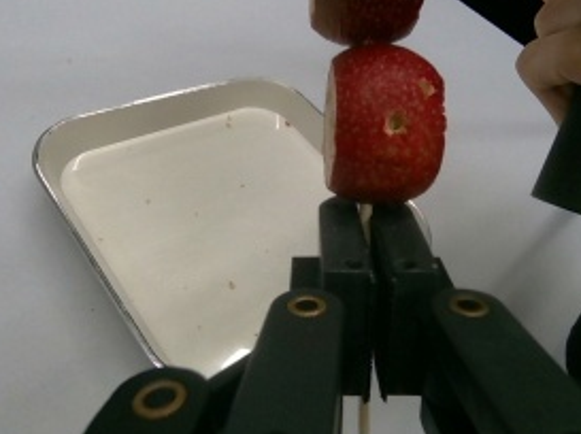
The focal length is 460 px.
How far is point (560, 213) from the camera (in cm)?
31.0
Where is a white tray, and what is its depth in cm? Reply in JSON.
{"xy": [179, 173], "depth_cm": 23.3}
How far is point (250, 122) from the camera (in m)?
0.28
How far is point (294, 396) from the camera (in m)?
0.05
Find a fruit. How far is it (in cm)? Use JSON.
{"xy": [384, 145], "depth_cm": 9.0}
